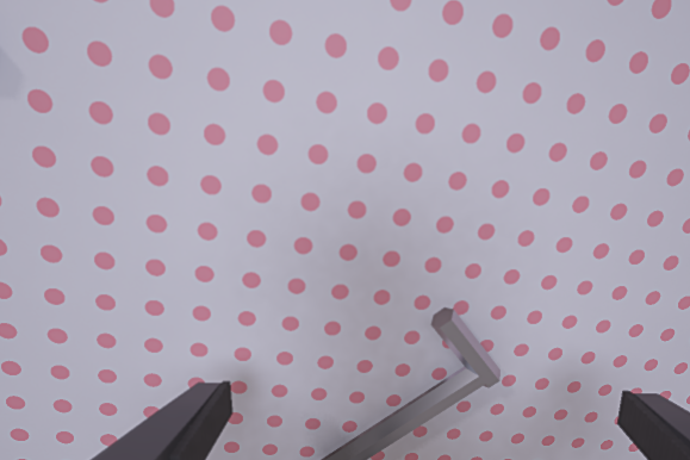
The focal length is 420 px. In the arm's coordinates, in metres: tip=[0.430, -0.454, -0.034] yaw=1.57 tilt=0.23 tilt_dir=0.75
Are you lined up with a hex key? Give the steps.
Hex key: at (417, 406)
Where the gripper would land: (400, 336)
Gap right in the image ≈ 0.005 m
Gap up in the image ≈ -0.024 m
Image right, in the arm's axes = (cos(yaw), sin(yaw)) = (cos(1.57), sin(1.57)) = (0.001, 1.000)
Image up, in the arm's axes = (-sin(yaw), cos(yaw)) = (-1.000, 0.001)
Move = gap right × image right + gap up × image up = 0.005 × (0.001, 1.000) + (-0.024) × (-1.000, 0.001) = (0.024, 0.005) m
Goal = tip + move = (0.430, -0.454) + (0.024, 0.005) = (0.454, -0.449) m
Length of the move = √(0.024² + 0.005²) = 0.025 m
Lined up (within 0.02 m)? 0.025 ≥ 0.02, so no
